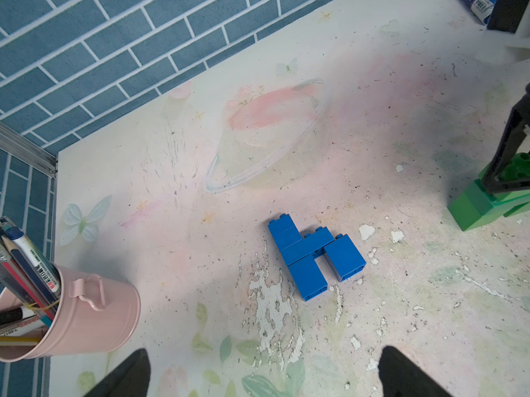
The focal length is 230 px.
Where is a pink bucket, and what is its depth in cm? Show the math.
Pixel: (94, 323)
Endpoints: (59, 267), (68, 354)
Size in pixels = sqrt((68 - 59)^2 + (354 - 267)^2) = 87 px
Real size: about 9.5 cm
Distance from the camera = focal length * real size / size in pixels = 230 * 9.5 / 87 = 25.1 cm
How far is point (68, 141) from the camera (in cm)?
54.2
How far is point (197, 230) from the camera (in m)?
0.36
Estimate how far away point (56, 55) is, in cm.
42.0
